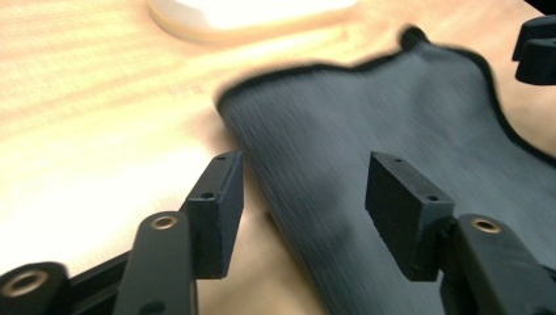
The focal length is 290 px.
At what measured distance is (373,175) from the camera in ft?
0.305

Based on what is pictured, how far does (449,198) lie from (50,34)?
7.78 inches

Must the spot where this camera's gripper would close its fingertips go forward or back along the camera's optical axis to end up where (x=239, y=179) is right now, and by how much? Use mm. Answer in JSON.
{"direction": "back", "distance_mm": 21}

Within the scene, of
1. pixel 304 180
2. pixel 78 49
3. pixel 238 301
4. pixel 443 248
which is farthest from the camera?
pixel 78 49

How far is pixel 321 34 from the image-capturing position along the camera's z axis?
0.702ft

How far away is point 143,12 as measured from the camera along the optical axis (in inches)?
7.00

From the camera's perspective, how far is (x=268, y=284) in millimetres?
113

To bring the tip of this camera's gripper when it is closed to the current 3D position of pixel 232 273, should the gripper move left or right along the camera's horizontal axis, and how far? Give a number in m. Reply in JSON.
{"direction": "left", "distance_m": 0.027}

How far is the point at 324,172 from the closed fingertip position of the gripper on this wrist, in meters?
0.024

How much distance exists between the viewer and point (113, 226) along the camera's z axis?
11.0cm

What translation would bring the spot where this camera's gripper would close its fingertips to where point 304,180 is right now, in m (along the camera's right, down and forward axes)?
(0.002, 0.003, 0.015)

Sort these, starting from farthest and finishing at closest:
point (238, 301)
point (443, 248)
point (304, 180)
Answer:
point (304, 180) > point (238, 301) > point (443, 248)

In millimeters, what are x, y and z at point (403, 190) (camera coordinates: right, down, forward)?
(34, 9, 76)

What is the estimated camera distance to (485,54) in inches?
10.47

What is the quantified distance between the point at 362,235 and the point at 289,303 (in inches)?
1.55

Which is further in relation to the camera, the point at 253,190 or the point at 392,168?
the point at 253,190

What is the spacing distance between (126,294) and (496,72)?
1.040 ft

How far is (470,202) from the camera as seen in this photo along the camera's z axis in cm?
16.2

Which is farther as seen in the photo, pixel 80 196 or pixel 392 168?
pixel 80 196

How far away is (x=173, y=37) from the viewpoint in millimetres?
173

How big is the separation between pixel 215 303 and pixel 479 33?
343 millimetres

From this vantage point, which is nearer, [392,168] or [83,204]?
[392,168]

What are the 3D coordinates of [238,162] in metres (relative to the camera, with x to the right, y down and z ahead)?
(-0.013, 0.001, 0.092)

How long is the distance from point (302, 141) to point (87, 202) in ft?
0.309

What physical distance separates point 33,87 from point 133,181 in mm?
69

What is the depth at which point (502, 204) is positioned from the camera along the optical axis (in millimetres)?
168

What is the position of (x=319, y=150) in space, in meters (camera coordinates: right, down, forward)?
(0.020, -0.004, 0.139)
